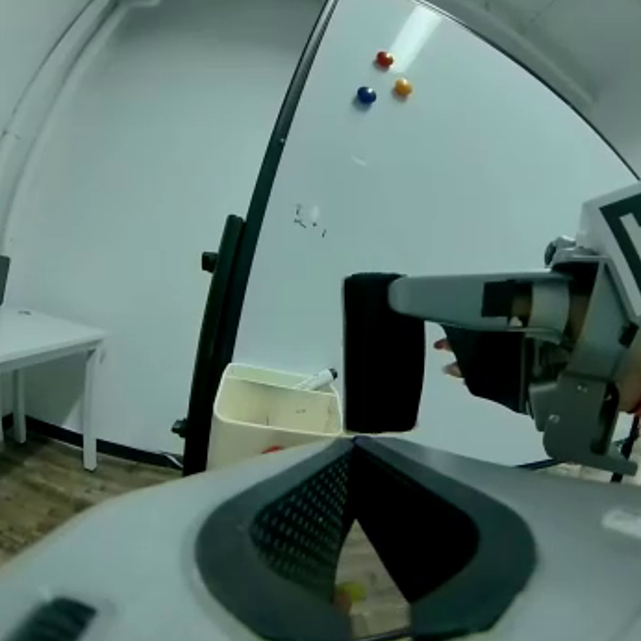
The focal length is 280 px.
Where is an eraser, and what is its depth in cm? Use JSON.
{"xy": [382, 351], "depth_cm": 18.2}
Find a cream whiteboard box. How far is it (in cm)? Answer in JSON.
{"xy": [271, 414], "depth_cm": 27.7}
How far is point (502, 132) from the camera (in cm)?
42.8
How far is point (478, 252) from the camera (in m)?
0.41
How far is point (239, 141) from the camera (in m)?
1.32
